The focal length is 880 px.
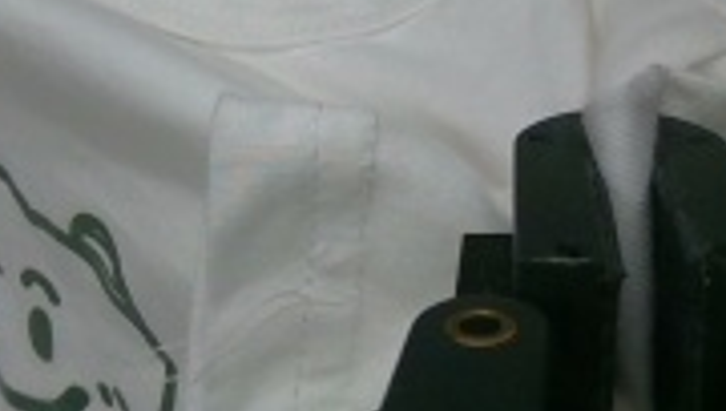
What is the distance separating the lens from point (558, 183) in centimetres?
8.8

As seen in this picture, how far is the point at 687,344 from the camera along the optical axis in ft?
0.252

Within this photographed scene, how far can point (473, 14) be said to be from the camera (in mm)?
146

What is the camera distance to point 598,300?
2.98 inches

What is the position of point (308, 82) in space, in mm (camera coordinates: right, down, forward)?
(-8, -20, 148)

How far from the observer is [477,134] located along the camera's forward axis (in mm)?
129

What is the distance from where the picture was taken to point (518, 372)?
6.6 cm

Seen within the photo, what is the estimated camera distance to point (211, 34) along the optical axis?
161 millimetres

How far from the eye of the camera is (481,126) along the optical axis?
13.0cm

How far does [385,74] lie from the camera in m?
0.142
